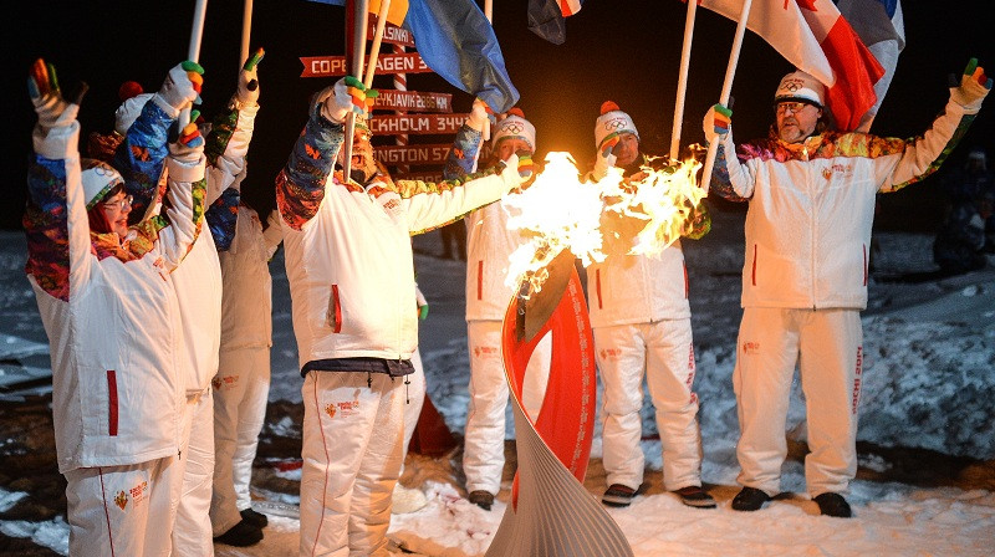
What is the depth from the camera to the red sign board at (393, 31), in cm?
742.2
